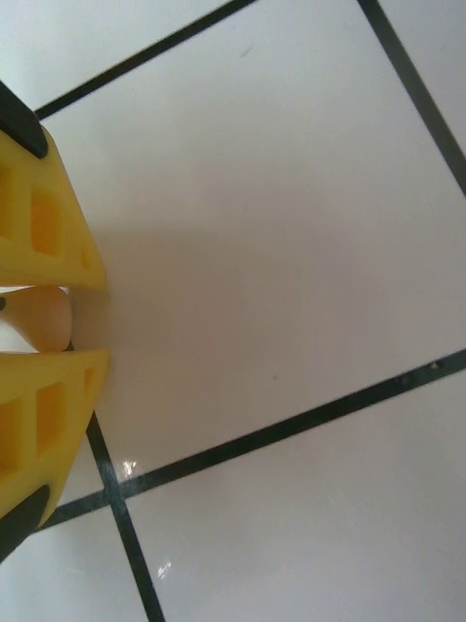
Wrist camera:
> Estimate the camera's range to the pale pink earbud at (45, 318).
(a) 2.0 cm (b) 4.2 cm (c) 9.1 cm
(c) 9.1 cm
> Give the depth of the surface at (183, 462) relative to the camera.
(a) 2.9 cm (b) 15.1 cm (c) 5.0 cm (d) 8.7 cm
(d) 8.7 cm
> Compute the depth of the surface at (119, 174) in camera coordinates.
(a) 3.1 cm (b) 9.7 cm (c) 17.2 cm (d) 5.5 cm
(b) 9.7 cm
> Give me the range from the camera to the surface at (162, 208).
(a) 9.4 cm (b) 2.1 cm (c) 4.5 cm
(a) 9.4 cm
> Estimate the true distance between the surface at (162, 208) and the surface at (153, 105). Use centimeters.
2.8 cm
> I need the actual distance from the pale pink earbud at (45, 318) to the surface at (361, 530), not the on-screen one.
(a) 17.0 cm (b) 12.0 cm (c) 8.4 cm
(c) 8.4 cm
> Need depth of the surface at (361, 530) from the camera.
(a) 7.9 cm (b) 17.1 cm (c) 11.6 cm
(a) 7.9 cm
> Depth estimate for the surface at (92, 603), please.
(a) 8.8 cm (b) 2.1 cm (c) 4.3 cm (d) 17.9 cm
(a) 8.8 cm
